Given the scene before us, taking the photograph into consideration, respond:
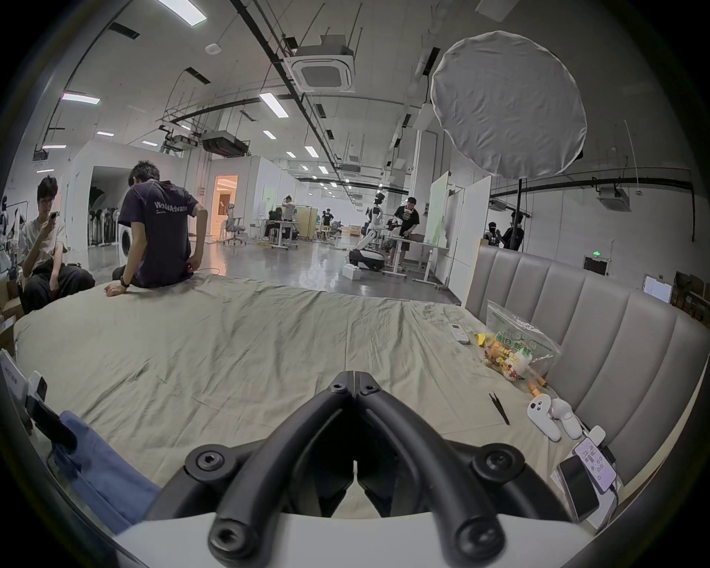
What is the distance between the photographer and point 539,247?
5.267 metres

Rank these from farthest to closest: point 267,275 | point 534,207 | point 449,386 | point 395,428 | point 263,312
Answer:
point 534,207 > point 267,275 > point 263,312 > point 449,386 > point 395,428

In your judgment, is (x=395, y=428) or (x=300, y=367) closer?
(x=395, y=428)

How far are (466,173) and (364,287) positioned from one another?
5.370m

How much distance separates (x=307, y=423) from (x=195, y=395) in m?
0.404

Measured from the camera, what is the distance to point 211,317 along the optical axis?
1.899 feet

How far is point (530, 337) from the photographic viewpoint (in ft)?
1.243

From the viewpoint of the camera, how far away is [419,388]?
1.421ft

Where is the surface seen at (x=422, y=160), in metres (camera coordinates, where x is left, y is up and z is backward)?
(-1.927, 3.540, -5.139)

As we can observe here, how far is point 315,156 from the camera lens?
6.571 m

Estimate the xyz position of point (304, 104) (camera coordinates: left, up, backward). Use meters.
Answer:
(1.325, 4.715, -4.079)

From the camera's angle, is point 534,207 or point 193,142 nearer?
point 193,142

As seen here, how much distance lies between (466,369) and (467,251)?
2644 millimetres

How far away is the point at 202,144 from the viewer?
14.778ft

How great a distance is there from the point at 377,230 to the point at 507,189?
6896 mm

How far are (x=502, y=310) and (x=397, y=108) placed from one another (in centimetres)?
677.6

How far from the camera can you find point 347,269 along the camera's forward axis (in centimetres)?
332.9

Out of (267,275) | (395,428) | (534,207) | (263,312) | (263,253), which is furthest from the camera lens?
(534,207)

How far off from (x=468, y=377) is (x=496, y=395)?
0.097 m

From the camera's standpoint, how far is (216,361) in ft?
1.316

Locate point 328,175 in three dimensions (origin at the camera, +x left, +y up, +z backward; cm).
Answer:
(98.3, 394.0, -690.1)

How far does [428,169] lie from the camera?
5186 mm

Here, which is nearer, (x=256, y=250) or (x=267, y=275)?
(x=267, y=275)
